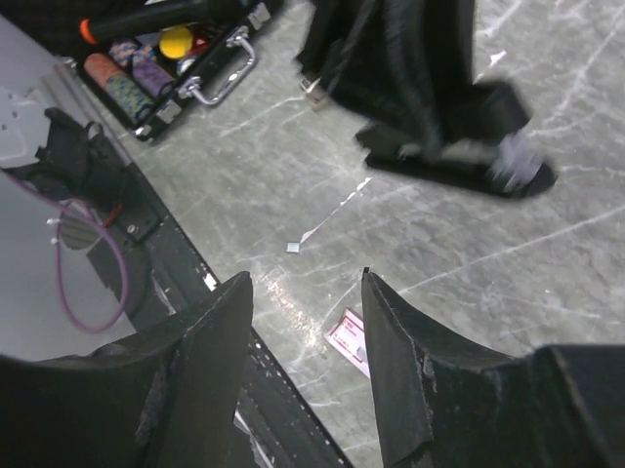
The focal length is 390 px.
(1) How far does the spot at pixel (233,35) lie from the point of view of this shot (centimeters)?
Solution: 51.6
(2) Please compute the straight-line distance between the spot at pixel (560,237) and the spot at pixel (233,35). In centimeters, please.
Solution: 46.7
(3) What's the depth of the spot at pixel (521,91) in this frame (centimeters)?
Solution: 42.2
